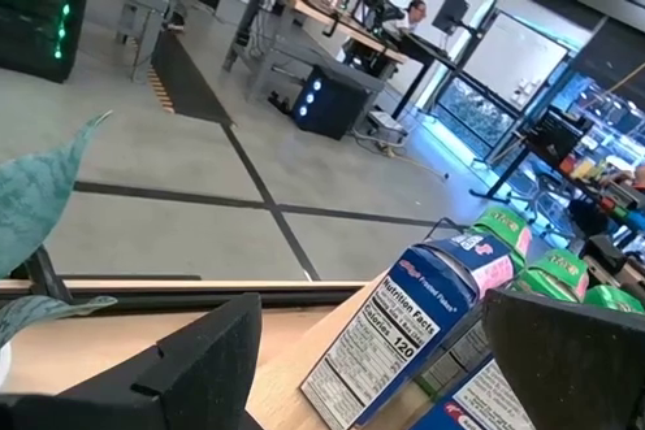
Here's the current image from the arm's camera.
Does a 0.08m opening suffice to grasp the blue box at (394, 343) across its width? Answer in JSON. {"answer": true}
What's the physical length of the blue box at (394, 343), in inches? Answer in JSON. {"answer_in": 5.6}
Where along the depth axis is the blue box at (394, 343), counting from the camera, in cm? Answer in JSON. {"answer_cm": 21.2}
